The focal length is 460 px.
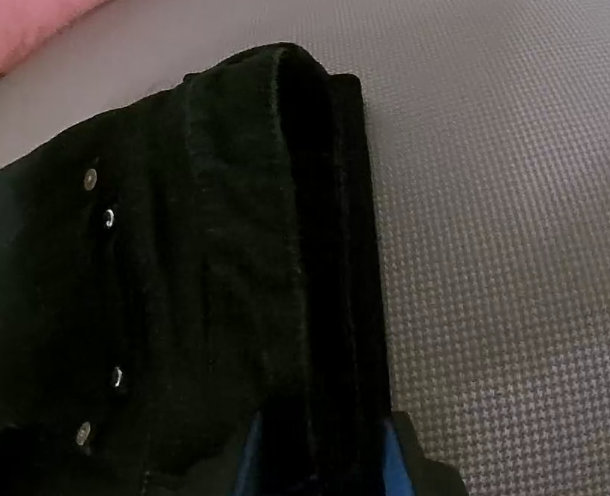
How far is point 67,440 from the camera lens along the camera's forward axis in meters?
0.17

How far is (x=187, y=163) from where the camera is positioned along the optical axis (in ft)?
0.54

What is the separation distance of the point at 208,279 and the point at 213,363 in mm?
28

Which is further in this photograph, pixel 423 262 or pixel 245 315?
pixel 423 262

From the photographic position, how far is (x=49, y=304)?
0.19 metres

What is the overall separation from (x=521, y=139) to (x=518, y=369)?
96mm

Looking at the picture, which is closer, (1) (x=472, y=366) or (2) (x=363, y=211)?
(1) (x=472, y=366)

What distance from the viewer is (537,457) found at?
11.8 cm

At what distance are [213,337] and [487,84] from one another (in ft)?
0.54

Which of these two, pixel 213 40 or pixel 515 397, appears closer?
pixel 515 397

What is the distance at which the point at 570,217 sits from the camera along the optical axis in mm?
150

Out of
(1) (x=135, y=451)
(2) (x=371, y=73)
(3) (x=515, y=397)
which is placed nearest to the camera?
(3) (x=515, y=397)

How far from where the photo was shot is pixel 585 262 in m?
0.14

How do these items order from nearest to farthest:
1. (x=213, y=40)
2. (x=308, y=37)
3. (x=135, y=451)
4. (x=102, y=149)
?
(x=135, y=451)
(x=102, y=149)
(x=308, y=37)
(x=213, y=40)

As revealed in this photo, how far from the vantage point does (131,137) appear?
0.19m

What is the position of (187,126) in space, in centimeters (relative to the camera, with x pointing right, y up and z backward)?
(-4.3, 4.6, -16.4)

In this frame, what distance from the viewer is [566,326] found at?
13.4 cm

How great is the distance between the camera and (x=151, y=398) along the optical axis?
0.16 meters

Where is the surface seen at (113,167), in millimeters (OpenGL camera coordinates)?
(-85, 37, -191)

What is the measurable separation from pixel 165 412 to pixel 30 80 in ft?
1.67

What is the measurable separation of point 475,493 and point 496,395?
3.2cm

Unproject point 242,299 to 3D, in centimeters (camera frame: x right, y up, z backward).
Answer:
(-1.9, -1.6, -14.0)

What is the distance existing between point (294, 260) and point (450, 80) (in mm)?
130
